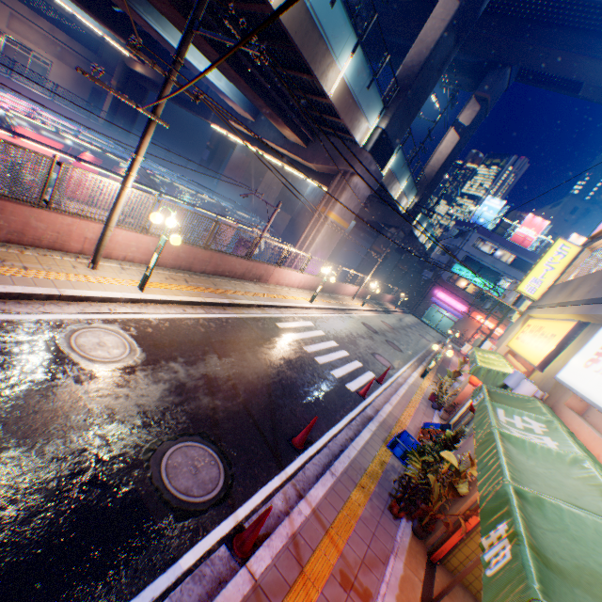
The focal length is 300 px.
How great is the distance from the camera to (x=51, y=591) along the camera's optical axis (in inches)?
117

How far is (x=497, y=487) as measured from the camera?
2.41m

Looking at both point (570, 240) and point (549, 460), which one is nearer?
point (549, 460)

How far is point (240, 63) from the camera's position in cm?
1406

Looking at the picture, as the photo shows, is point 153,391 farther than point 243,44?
Yes

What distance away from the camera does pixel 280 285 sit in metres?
17.1

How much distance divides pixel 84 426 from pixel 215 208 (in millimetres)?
35013

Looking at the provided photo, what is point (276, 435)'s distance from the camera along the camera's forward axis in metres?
6.62

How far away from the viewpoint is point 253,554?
4066 millimetres

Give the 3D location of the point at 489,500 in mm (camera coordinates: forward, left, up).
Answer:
(2389, -1497, -1586)

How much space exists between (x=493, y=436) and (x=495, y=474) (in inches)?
31.2

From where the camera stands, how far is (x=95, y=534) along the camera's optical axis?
352 centimetres

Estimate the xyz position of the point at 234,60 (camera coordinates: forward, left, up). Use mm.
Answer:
(13805, 3041, 11022)

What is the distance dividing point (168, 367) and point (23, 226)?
471 cm

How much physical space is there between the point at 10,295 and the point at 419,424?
1206 cm

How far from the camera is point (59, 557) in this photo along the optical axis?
10.5 ft

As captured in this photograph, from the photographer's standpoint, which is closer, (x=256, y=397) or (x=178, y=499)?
(x=178, y=499)

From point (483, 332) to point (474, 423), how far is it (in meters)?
45.0

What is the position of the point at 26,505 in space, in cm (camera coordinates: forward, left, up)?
(341, 311, -232)

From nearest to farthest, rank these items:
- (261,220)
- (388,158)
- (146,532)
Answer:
(146,532)
(388,158)
(261,220)

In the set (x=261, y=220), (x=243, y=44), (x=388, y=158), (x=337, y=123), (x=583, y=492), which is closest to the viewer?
(x=243, y=44)

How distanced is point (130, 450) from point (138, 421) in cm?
56

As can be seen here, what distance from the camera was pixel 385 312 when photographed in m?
32.4
